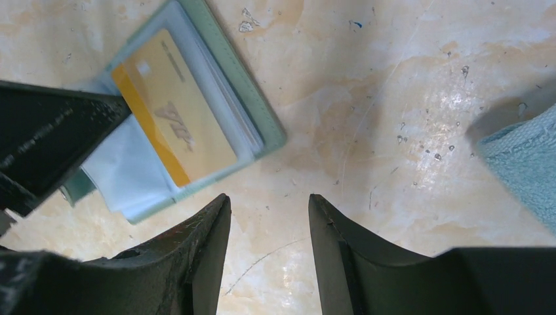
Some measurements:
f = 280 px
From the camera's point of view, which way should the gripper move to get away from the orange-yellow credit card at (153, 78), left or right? Right.
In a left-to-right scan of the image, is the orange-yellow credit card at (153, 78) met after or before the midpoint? Before.
